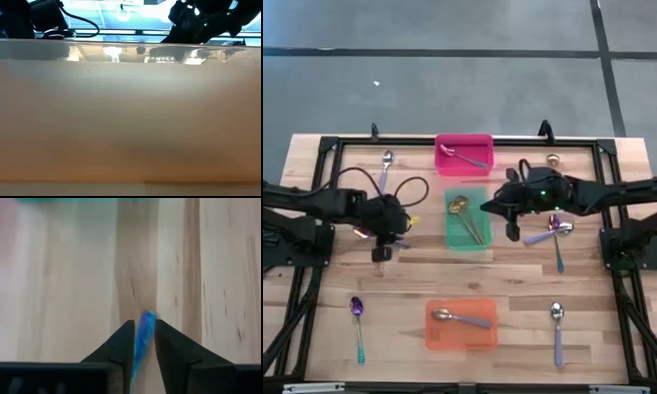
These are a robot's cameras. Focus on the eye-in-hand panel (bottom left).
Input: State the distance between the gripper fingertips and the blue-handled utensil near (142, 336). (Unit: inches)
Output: I'd put it at 2.3 inches.
